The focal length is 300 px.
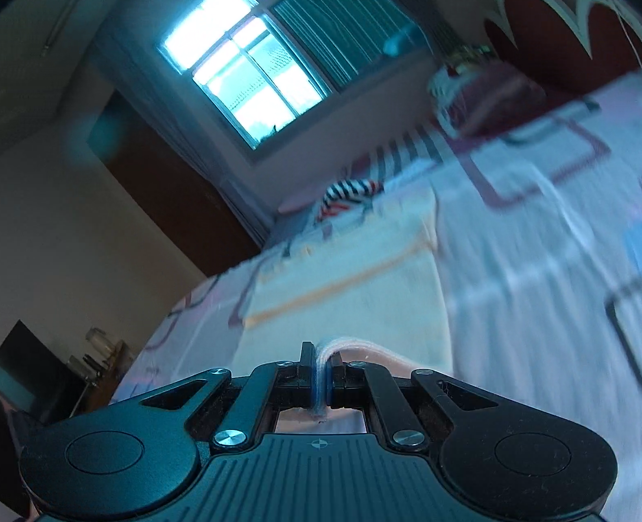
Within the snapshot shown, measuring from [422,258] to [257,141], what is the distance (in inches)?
89.84

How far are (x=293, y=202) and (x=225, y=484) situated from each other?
83.99 inches

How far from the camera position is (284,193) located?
2394 millimetres

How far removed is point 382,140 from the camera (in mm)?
2009

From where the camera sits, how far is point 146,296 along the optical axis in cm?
250.6

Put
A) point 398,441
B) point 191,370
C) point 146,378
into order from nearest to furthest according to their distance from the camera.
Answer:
1. point 398,441
2. point 191,370
3. point 146,378

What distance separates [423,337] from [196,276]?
10.140 ft

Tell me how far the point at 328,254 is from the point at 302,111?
1.930 m

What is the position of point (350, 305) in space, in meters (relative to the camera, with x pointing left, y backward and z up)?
(-0.042, -0.430, -0.063)

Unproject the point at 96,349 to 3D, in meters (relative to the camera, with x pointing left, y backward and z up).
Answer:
(1.790, -1.852, -0.679)

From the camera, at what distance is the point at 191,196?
2.496 metres

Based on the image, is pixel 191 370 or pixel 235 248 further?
pixel 235 248

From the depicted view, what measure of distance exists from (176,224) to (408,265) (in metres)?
2.841

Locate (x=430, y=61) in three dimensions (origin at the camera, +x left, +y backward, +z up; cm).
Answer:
(-72.0, -160.9, 133.7)

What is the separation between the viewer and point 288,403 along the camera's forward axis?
89 millimetres

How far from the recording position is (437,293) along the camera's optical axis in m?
0.341

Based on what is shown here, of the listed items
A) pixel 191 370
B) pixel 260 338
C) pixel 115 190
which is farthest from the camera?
pixel 115 190

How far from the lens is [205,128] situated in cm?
216.3

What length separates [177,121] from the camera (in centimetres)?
198.4

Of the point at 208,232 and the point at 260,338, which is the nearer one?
the point at 260,338

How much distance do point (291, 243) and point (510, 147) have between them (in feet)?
1.853

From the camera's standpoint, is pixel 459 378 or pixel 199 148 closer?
pixel 459 378

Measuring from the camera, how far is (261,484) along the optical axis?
4.1 centimetres
